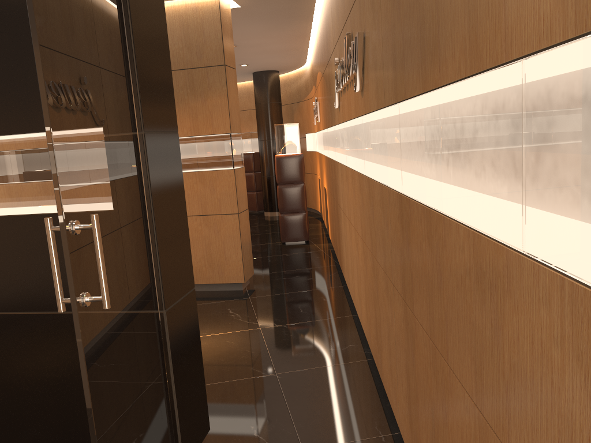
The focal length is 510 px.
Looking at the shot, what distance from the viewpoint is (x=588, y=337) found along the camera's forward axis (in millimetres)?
852

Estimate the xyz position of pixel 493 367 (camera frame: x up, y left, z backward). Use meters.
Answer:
(-0.37, -0.50, -1.31)

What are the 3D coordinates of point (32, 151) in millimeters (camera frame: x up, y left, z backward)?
(343, 1301, -2527)

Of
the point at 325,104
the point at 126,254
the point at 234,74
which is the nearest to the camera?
the point at 126,254

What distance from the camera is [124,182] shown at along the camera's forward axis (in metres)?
2.17

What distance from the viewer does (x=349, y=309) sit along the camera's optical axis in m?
5.17

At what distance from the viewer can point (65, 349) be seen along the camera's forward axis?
105 inches

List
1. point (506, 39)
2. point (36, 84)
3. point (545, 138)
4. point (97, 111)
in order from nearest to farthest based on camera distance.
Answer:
1. point (545, 138)
2. point (506, 39)
3. point (97, 111)
4. point (36, 84)

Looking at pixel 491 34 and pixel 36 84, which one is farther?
pixel 36 84

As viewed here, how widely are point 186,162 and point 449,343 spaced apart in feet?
15.5

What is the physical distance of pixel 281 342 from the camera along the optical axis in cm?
444

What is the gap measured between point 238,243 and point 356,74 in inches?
125

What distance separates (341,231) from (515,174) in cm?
472

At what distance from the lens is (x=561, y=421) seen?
37.9 inches

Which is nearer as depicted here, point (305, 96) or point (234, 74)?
point (234, 74)

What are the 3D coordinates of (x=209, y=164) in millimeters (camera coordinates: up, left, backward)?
(659, 984, -5878)

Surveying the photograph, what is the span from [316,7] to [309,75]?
15.3 feet

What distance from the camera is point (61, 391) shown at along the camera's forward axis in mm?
2728

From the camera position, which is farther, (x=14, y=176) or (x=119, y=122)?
(x=14, y=176)

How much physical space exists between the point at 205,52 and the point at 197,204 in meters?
1.71

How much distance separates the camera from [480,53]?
4.06ft

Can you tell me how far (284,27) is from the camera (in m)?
7.29

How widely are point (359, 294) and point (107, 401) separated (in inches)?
112
